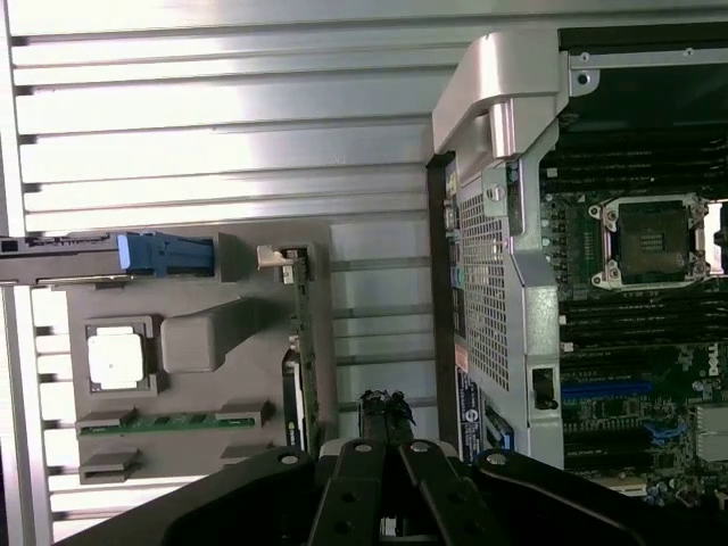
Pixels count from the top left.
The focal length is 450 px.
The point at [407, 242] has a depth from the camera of 37.6 cm.
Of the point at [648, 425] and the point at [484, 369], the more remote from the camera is the point at [648, 425].
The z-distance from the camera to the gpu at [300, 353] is 29.6 cm.
